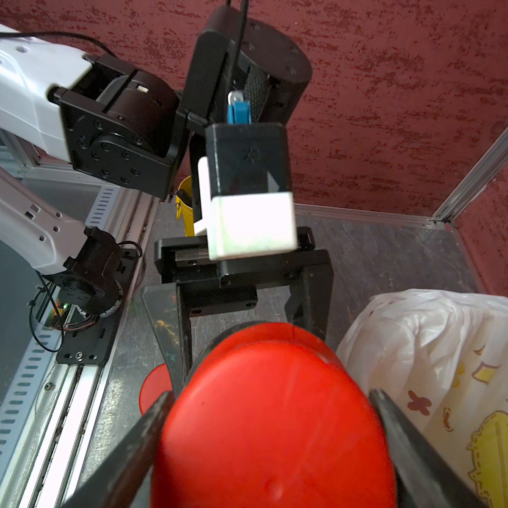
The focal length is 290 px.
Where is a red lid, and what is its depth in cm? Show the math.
Location: (274, 395)
Edge pixels: (169, 414), (376, 414)
Span in pixels = 376 − 169 = 207 px
Real span ≈ 5.6 cm
Distance from the camera = focal length × real span / span in pixels = 290 × 5.6 / 207 = 7.8 cm
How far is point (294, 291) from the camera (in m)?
0.196
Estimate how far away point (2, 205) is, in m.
0.298
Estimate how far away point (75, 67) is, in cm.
18.9
